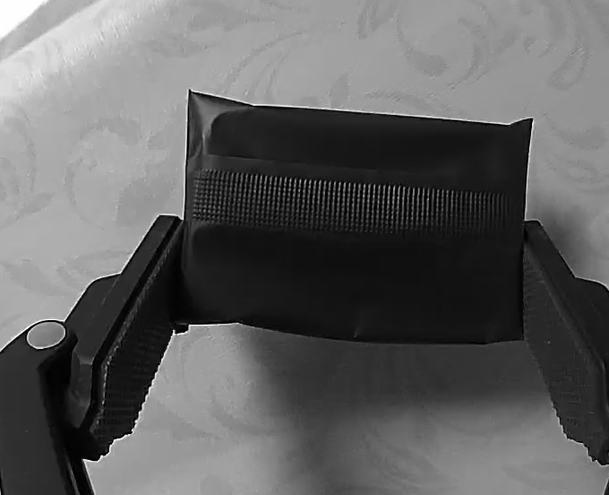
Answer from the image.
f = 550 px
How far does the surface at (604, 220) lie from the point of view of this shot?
About 13.6 cm
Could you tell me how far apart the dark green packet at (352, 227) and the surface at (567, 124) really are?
About 7.3 cm
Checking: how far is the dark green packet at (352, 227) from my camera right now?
About 11.4 cm
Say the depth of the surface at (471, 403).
About 13.6 cm
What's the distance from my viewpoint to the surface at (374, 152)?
About 11.4 cm
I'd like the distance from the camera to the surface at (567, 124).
About 13.9 cm
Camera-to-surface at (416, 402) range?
About 13.7 cm
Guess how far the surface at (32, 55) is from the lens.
About 15.6 cm
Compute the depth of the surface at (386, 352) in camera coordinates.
About 13.9 cm
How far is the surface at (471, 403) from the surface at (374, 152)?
About 7.1 cm
